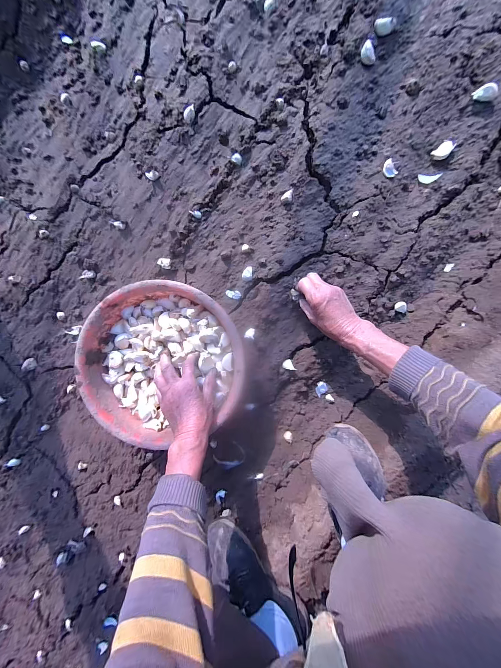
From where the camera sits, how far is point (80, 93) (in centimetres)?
50.2

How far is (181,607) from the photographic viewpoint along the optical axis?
25.0 centimetres

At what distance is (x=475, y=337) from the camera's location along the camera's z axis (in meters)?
0.46

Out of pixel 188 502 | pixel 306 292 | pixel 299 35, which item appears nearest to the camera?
pixel 188 502

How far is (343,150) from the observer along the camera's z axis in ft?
1.55

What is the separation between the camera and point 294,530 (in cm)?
52.0

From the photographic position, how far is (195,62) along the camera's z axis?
45.9 centimetres

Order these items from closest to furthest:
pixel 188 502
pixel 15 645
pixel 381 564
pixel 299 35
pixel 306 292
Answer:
1. pixel 381 564
2. pixel 188 502
3. pixel 306 292
4. pixel 299 35
5. pixel 15 645

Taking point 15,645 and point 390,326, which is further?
point 15,645

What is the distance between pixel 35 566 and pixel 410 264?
1.15 m

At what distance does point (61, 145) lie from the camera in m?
0.51

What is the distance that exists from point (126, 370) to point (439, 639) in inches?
19.56

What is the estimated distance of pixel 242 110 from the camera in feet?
1.57

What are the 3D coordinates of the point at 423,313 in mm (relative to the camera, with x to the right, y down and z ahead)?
(342, -40, 504)

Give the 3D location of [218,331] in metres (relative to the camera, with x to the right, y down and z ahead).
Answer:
(-0.057, -0.004, 0.459)

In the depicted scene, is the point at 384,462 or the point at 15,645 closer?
the point at 384,462

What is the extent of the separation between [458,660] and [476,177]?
2.177 ft

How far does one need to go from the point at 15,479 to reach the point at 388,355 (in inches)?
34.95

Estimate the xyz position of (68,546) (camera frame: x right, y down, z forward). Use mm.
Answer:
(-453, 529, 636)

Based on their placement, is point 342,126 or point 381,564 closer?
point 381,564

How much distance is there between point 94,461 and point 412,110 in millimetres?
970

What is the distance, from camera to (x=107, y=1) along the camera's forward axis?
1.546 feet

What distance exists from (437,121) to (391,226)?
20.9 centimetres
